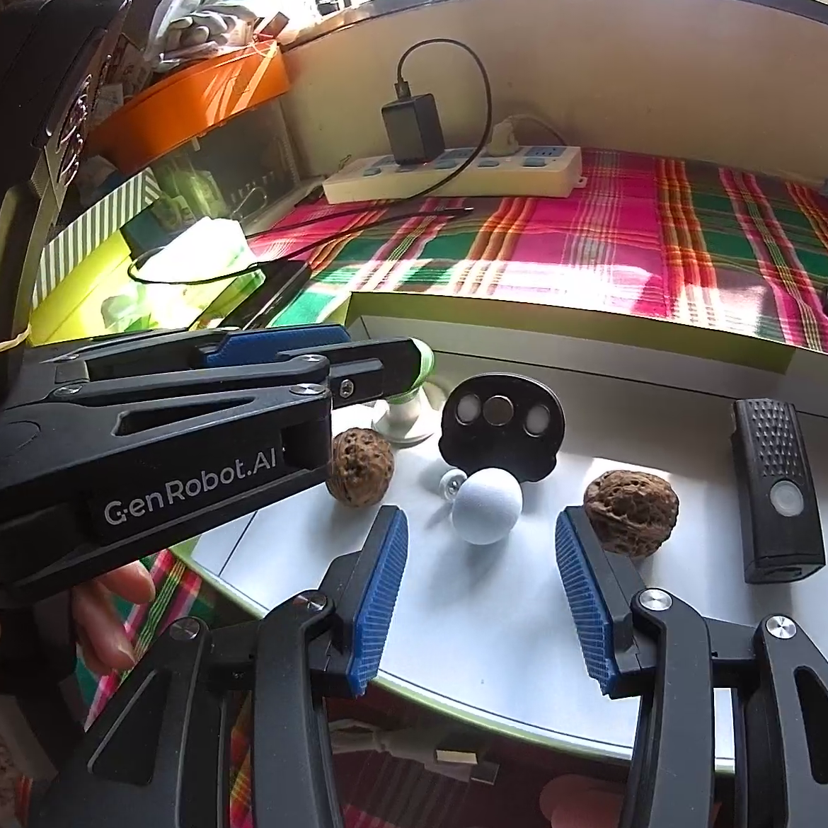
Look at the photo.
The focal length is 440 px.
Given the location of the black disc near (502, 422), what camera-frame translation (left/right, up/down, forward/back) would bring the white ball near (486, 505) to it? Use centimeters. Right by 0.6 centimetres; up by 2.5 centimetres; forward by 1.7 centimetres.
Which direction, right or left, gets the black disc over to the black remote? Right.
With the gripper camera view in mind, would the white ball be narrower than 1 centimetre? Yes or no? No.
